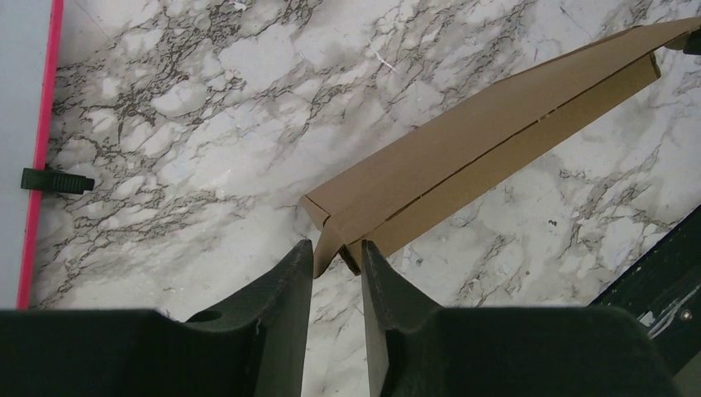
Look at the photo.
> Robot self-check: advance 0.2 m in gripper direction; still short of the black clip located at (40, 179)?
no
> Robot self-check: advance 0.06 m in gripper direction; still short of the cardboard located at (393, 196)?
no
> If the jaws kept going straight ahead, would they pass within 0.01 m of the cardboard?
no
> In which direction and by how much should the end effector translate sideways to align with the black clip located at (40, 179)? Answer in m. A rough figure will do. Just the number. Use signs: + is right.
-0.19
